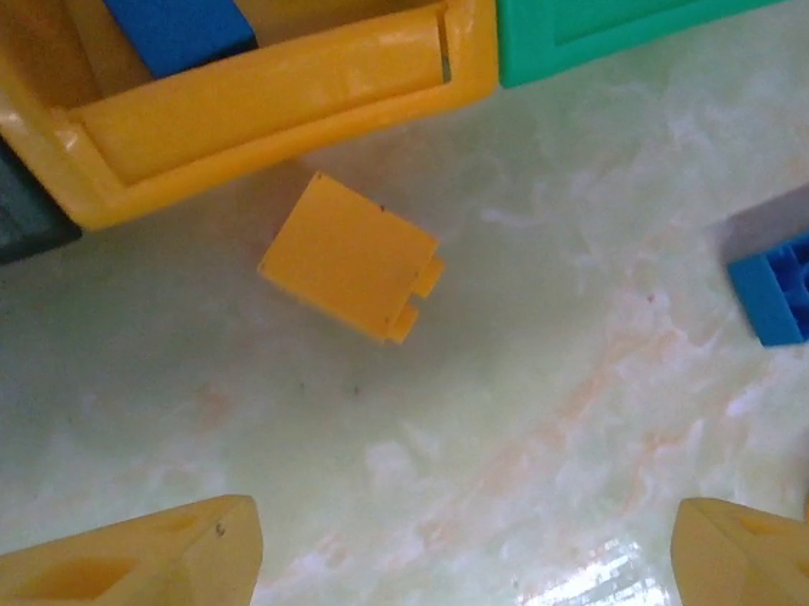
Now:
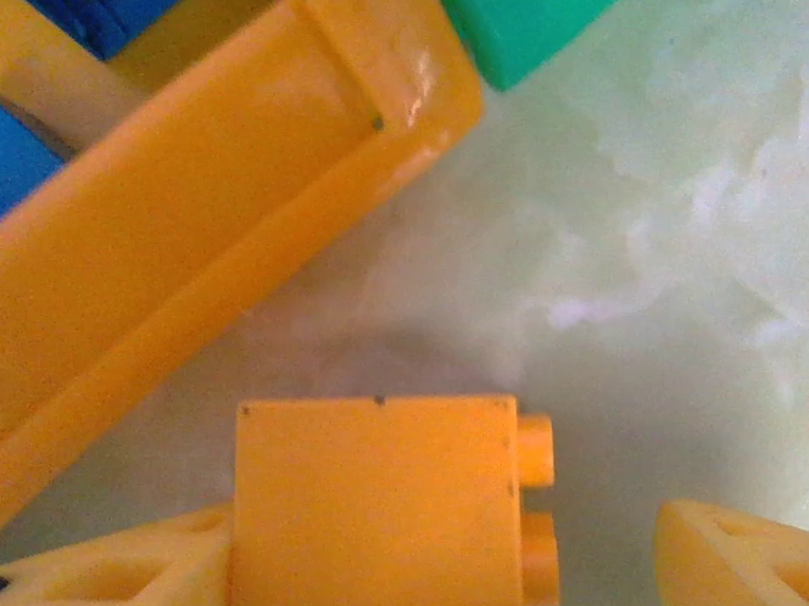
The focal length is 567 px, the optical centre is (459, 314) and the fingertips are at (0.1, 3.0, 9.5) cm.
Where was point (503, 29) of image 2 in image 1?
[517, 58]
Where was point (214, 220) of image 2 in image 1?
[340, 97]
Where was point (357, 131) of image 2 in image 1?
[436, 79]
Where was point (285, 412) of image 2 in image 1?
[337, 189]
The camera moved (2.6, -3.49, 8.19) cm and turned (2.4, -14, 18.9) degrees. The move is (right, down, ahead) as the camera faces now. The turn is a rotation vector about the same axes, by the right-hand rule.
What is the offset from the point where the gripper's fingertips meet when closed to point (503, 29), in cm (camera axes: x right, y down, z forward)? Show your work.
Match in image 1: (517, 58)
Lens distortion: small
Without the rotation = (517, 58) rotated by (-2.4, 14, -18.9) degrees = (572, 49)
Shift in x = 572 − 503 = 69 px
Pixels from centre = 572 − 459 = 113 px
Depth = (focal length × move right − pixels from centre × move ahead) / shift = (567 × 2.6 − 113 × 8.19) / 69 = (1474.2 − 925.47) / 69 = 548.73 / 69 = 8.0 cm
Right of the camera = (x − centre x) × depth / focal length = (503 − 459) × 8.0 / 567 = 0.6 cm
Down from the camera = (y − centre y) × depth / focal length = (29 − 314) × 8.0 / 567 = -4.0 cm
Offset = (right, down, depth) − fingertips = (0.6, -4.0, 8.0) − (0.1, 3.0, 9.5) = (0.5, -7.0, -1.5) cm
Would the fingertips close on that exact spot? no
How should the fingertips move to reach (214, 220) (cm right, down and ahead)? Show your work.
Match in image 1: (340, 97)
Lens distortion: small
Without the rotation = (340, 97) rotated by (-2.4, 14, -18.9) degrees = (422, 156)
Shift in x = 422 − 214 = 208 px
Pixels from centre = 422 − 459 = -37 px
Depth = (focal length × move right − pixels from centre × move ahead) / shift = (567 × 2.6 − (-37) × 8.19) / 208 = (1474.2 − (-303.03)) / 208 = 1777.23 / 208 = 8.5 cm
Right of the camera = (x − centre x) × depth / focal length = (214 − 459) × 8.5 / 567 = -3.7 cm
Down from the camera = (y − centre y) × depth / focal length = (220 − 314) × 8.5 / 567 = -1.4 cm
Offset = (right, down, depth) − fingertips = (-3.7, -1.4, 8.5) − (0.1, 3.0, 9.5) = (-3.8, -4.4, -1.0) cm
Would the fingertips close on that exact spot? no
